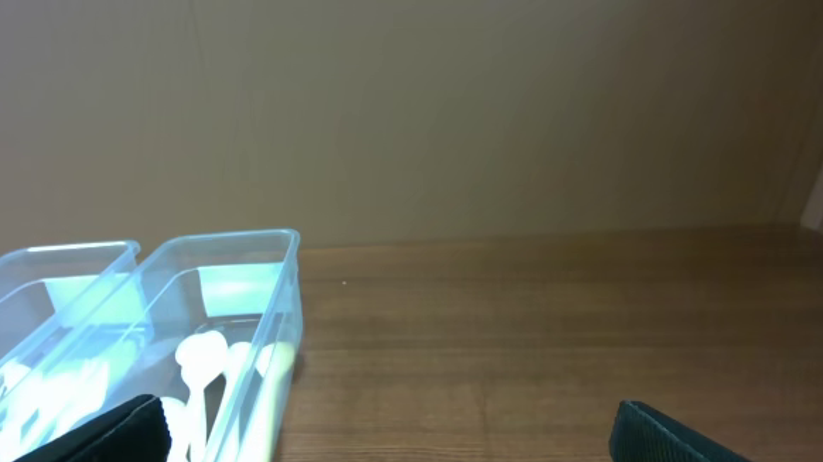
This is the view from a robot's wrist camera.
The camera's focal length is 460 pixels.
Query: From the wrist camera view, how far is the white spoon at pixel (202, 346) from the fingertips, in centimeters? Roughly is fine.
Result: 36 centimeters
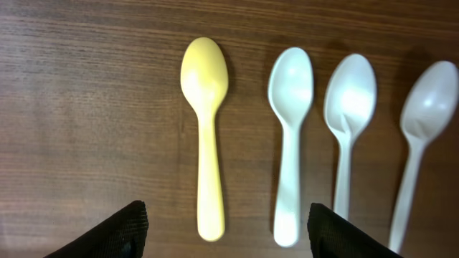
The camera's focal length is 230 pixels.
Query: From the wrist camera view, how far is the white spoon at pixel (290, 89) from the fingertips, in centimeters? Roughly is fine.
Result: 11 centimeters
